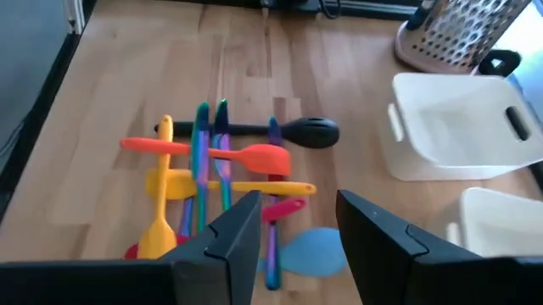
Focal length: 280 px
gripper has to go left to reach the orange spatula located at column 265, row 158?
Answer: yes
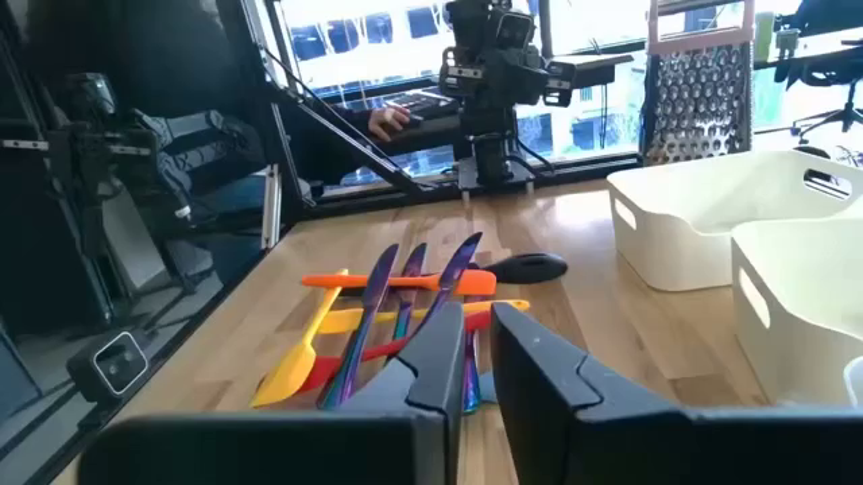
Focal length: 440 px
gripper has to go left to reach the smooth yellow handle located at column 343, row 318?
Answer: yes
